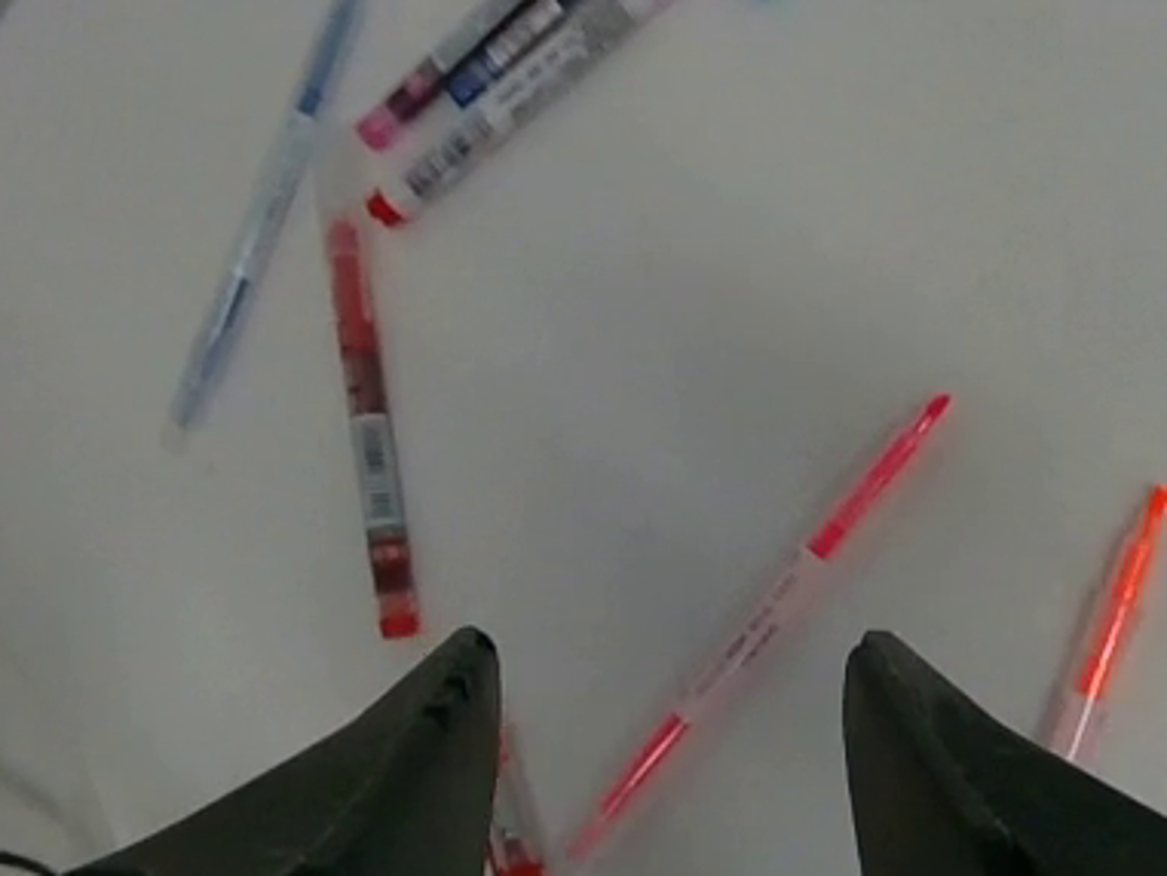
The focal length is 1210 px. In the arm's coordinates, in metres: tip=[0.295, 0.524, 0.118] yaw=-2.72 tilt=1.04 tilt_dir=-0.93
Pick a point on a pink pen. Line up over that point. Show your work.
Pink pen: pixel (764, 620)
Spot straight below the gripper: (882, 658)
Error right in the picture ≈ -0.028 m
Error up in the picture ≈ 0.009 m
Picture right, in the arm's axes = (cos(yaw), sin(yaw)) = (cos(-2.72), sin(-2.72)) = (-0.912, -0.409)
Picture up, in the arm's axes = (-sin(yaw), cos(yaw)) = (0.409, -0.912)
Move = error right × picture right + error up × picture up = -0.028 × (-0.912, -0.409) + 0.009 × (0.409, -0.912) = (0.029, 0.003) m
Target = tip + move = (0.295, 0.524) + (0.029, 0.003) = (0.324, 0.527) m
Length of the move = √(0.029² + 0.003²) = 0.029 m
Lined up before moving (within 0.02 m)? 0.029 ≥ 0.02, so no
